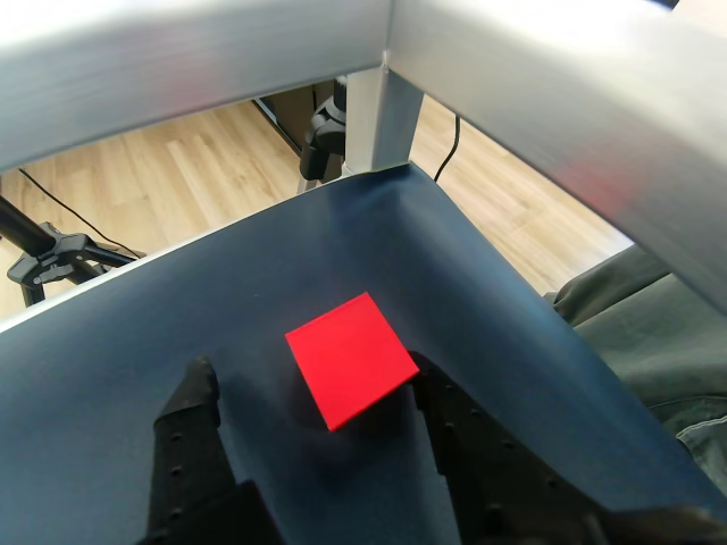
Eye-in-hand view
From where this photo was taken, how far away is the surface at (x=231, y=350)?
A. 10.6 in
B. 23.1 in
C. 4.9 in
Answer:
C
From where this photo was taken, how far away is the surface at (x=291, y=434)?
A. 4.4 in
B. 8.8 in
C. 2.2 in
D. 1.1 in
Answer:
A
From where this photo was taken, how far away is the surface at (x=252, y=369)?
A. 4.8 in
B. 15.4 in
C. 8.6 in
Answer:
A
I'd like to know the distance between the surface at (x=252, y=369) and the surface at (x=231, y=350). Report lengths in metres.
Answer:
0.014 m.
